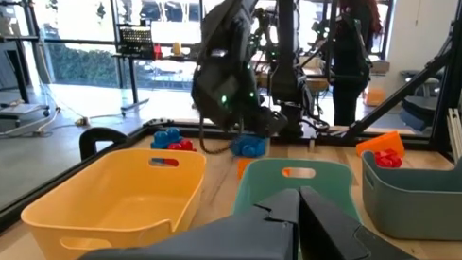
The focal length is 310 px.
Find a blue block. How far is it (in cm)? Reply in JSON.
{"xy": [248, 147], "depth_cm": 66.6}
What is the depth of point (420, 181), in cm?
51.3
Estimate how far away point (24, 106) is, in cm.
350.5
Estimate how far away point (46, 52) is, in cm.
400.7
